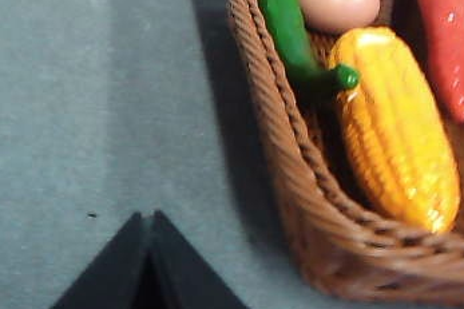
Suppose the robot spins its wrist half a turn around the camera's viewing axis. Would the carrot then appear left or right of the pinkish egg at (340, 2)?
left
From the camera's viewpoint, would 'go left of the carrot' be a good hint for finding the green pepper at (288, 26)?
yes
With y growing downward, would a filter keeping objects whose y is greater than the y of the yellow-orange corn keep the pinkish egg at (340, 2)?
no
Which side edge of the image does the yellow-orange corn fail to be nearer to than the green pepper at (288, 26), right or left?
left
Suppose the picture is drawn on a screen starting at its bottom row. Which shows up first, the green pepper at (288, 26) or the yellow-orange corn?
the yellow-orange corn
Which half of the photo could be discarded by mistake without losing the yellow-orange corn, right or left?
left
